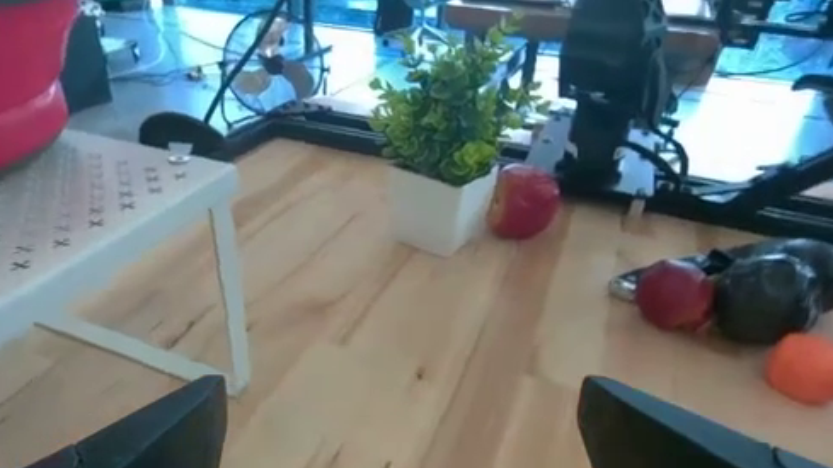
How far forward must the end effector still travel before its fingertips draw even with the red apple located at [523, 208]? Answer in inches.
14.4 in
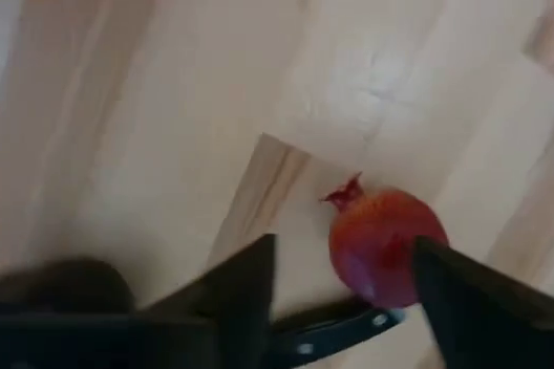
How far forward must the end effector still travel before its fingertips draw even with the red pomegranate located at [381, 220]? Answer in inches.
0.6 in
